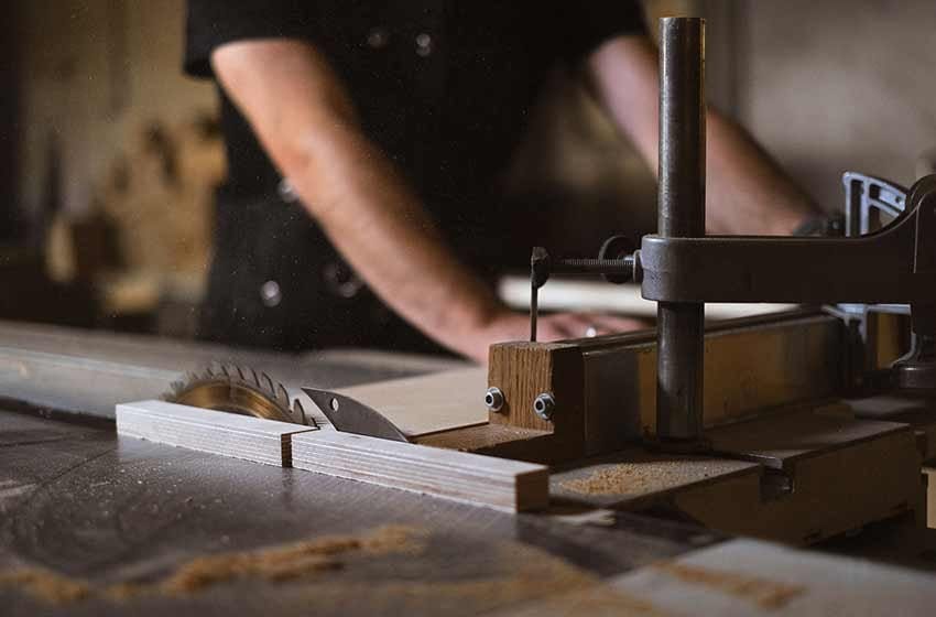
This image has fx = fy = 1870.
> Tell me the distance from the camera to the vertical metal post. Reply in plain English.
Approximately 1.4 metres.
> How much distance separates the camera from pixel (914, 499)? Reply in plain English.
Maybe 1.5 metres.
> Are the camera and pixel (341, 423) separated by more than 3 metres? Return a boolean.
False
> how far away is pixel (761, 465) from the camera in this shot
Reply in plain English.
I'd say 1.4 metres.
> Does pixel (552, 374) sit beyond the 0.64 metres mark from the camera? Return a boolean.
True
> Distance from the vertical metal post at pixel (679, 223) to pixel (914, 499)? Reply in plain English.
Roughly 0.3 metres.
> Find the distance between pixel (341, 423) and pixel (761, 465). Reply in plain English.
roughly 0.3 metres
